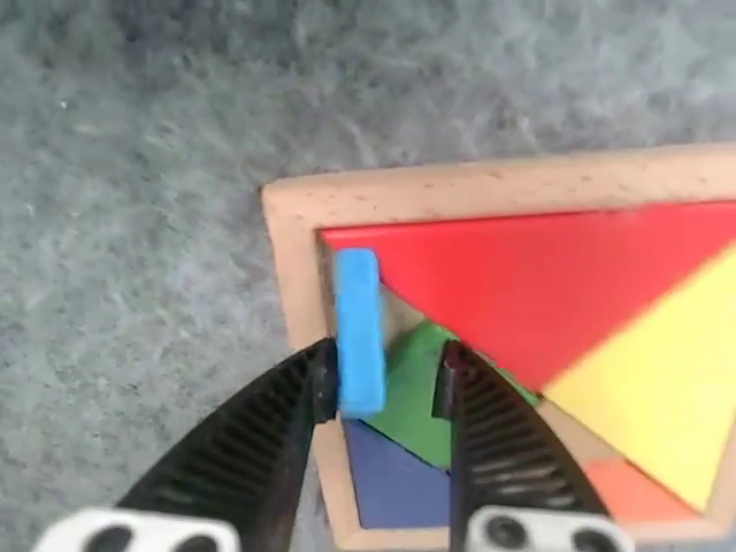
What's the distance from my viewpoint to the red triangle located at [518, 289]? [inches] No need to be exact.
5
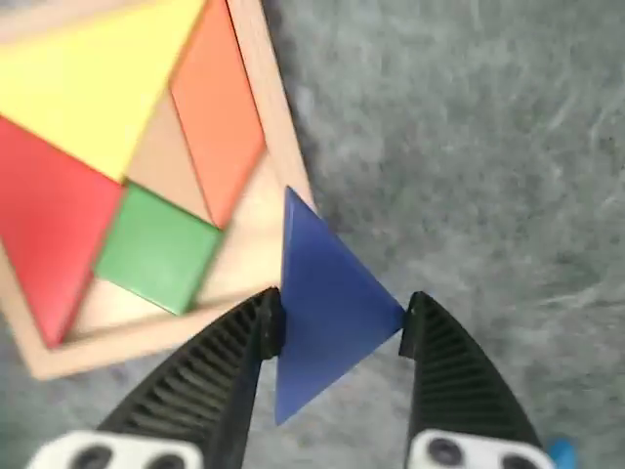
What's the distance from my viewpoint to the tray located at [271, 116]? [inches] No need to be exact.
6
